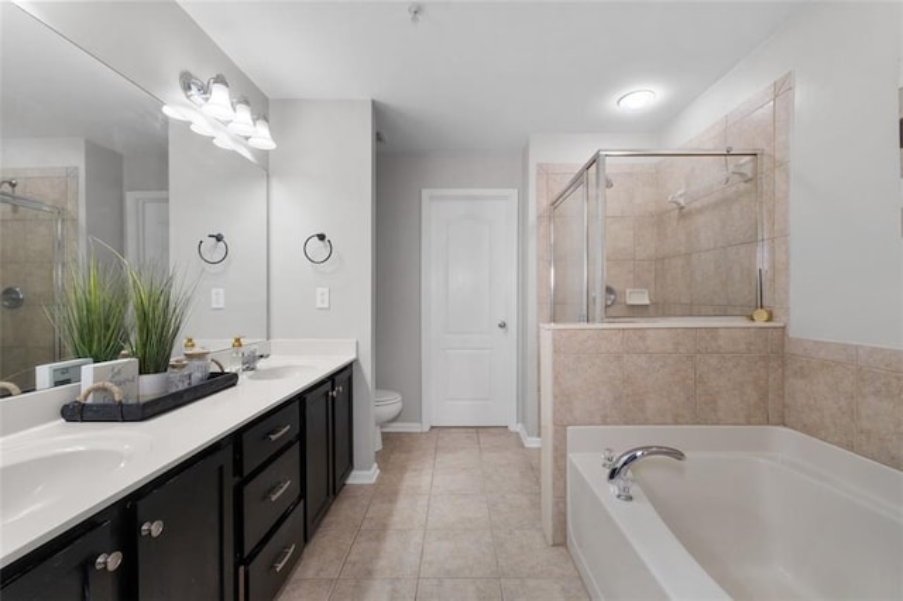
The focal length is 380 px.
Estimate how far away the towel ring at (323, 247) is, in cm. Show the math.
Edge pixels: (318, 232), (318, 265)
True span ≈ 20.6 cm
Span in pixels = 265 − 232 = 33 px
Depth = focal length × true span ÷ span in pixels = 380 × 20.6 ÷ 33 = 237.2 cm
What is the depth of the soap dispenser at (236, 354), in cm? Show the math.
Edge pixels: (236, 336), (235, 372)
True span ≈ 19.4 cm
Span in pixels = √((236 − 235)² + (372 − 336)²) = 36 px
Depth = focal length × true span ÷ span in pixels = 380 × 19.4 ÷ 36 = 204.8 cm
